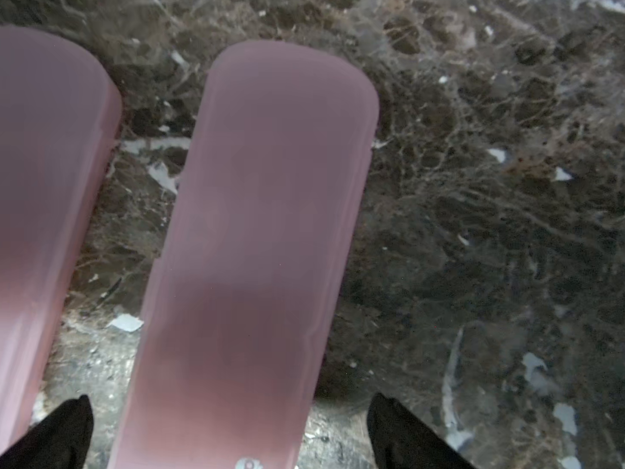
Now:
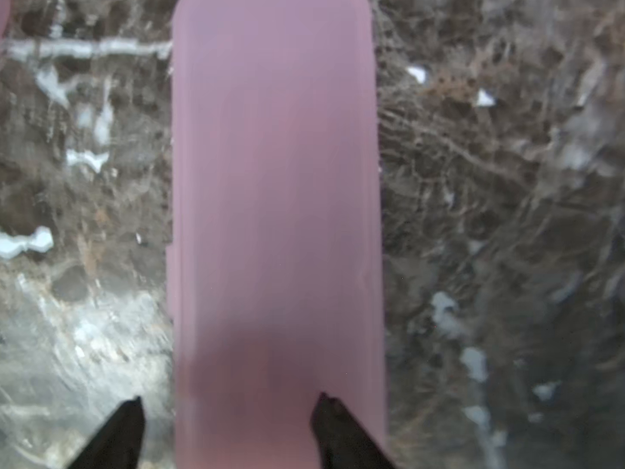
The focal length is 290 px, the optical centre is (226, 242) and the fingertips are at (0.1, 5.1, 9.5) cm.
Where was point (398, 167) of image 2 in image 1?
[485, 240]
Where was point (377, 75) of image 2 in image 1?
[458, 157]
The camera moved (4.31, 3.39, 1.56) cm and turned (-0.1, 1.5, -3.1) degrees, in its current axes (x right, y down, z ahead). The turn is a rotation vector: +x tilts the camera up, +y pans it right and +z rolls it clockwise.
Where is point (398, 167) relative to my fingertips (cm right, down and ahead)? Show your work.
Match in image 1: (485, 240)
Lens distortion: small
With the camera's turn undone = (485, 240) rotated by (0.1, -1.5, 3.1) degrees = (471, 253)
Shift in y = 253 - 167 = 86 px
Pixels from centre = 253 - 242 = 11 px
Depth = (focal length * move down - pixels from centre * move ahead) / shift = (290 * 3.39 - 11 * 1.56) / 86 = (983.1 - 17.16) / 86 = 965.94 / 86 = 11.2 cm
Right of the camera ≈ 6.7 cm
Down from the camera ≈ -2.7 cm
Offset = (right, down, depth) - fingertips = (6.7, -2.7, 11.2) - (0.1, 5.1, 9.5) = (6.6, -7.8, 1.7) cm
Between the fingers? no
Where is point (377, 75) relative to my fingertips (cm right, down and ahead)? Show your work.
Match in image 1: (458, 157)
Lens distortion: small
With the camera's turn undone = (458, 157) rotated by (0.1, -1.5, 3.1) degrees = (450, 170)
Shift in y = 170 - 75 = 95 px
Pixels from centre = 170 - 242 = -72 px
Depth = (focal length * move down - pixels from centre * move ahead) / shift = (290 * 3.39 - (-72) * 1.56) / 95 = (983.1 - (-112.32)) / 95 = 1095.42 / 95 = 11.5 cm
Right of the camera ≈ 6.0 cm
Down from the camera ≈ -6.1 cm
Offset = (right, down, depth) - fingertips = (6.0, -6.1, 11.5) - (0.1, 5.1, 9.5) = (5.9, -11.2, 2.0) cm
Between the fingers? no
